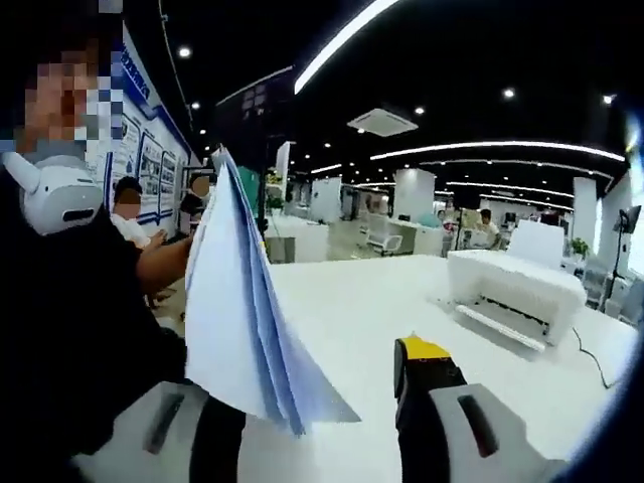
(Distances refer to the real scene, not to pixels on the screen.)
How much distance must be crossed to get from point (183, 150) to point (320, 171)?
3458 millimetres

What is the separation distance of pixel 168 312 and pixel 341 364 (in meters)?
1.933

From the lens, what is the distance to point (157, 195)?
2622mm

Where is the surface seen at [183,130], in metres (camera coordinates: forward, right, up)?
(3.418, -2.996, 2.510)

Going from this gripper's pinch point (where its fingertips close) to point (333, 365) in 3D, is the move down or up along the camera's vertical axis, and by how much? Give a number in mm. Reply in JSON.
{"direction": "down", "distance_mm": 129}

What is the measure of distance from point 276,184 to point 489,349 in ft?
12.043

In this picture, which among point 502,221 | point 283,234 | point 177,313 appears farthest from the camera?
point 502,221

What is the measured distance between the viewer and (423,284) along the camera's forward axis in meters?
0.672

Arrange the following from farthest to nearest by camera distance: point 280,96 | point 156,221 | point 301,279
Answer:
point 156,221 > point 280,96 > point 301,279

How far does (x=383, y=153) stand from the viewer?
4.808 meters

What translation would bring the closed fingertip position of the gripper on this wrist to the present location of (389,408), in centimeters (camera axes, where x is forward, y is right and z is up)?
(7.0, 7.5, -14.9)

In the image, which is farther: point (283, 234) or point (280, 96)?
point (283, 234)

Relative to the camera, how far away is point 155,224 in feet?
8.532

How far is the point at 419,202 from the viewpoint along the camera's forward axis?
5123 millimetres

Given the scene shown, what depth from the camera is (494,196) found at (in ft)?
15.044

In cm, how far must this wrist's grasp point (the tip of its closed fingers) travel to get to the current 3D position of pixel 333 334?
27.3

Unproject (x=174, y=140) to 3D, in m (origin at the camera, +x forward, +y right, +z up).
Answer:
(3.044, -2.857, 2.048)

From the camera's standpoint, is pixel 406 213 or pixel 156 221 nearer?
pixel 156 221

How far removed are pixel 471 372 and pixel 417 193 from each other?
557.7cm

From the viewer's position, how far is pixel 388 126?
3.116m

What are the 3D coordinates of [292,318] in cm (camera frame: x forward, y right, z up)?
(42.3, -6.0, -15.3)

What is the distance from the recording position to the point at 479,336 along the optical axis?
13.06 inches

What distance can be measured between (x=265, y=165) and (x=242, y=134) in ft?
0.695

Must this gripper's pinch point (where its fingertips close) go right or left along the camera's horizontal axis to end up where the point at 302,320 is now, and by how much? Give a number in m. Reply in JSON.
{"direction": "left", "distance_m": 0.049}

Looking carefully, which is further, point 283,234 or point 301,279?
point 283,234

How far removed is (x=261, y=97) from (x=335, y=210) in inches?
80.25

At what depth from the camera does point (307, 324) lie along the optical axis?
1.329 feet
